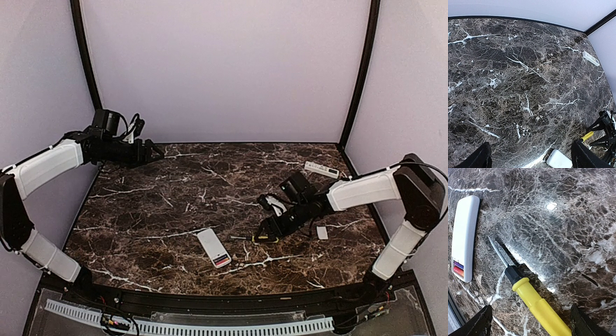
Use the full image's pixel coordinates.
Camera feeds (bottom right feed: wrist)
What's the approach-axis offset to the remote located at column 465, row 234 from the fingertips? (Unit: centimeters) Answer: 8.4
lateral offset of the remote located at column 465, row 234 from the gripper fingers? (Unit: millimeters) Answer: 93 to the left
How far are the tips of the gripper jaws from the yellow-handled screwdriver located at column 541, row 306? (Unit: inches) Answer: 0.4
